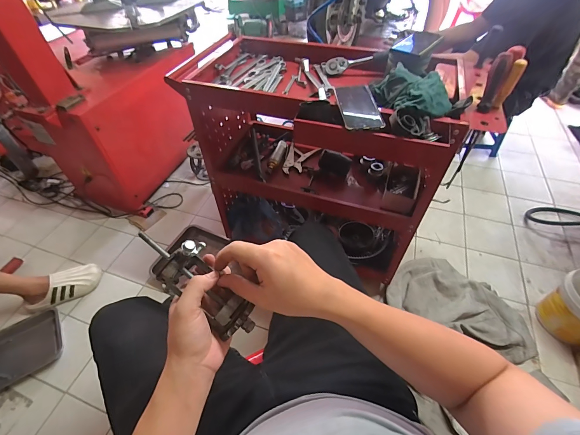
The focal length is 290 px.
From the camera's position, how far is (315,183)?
96.6 cm

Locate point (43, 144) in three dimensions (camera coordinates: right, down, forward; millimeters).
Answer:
(-1009, -296, 1140)

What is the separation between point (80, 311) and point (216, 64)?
1.002 m

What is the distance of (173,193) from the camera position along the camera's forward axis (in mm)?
1435

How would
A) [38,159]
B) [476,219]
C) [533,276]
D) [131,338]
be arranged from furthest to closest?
[38,159], [476,219], [533,276], [131,338]

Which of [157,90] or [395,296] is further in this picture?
[157,90]

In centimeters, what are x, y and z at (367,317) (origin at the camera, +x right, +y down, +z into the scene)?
(8.0, 10.5, 30.1)

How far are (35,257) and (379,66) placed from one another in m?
1.487

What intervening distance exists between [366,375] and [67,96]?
1.267 metres

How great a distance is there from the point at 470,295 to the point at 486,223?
37.5cm

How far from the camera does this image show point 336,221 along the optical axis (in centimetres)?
115.2

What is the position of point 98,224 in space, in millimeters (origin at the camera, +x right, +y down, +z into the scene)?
(-892, 36, 1297)

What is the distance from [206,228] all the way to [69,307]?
0.579 metres

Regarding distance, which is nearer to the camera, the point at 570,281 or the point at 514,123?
the point at 570,281

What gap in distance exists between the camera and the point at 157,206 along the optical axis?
136.9cm

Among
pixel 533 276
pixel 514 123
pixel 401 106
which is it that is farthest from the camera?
pixel 514 123

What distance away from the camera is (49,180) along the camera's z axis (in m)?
1.424

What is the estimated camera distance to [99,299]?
1062 millimetres

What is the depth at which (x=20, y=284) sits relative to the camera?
94.1cm

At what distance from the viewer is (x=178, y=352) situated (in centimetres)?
27.7

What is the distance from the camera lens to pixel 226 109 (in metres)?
0.944

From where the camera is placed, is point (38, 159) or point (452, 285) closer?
point (452, 285)

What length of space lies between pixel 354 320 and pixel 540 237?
131.6 cm
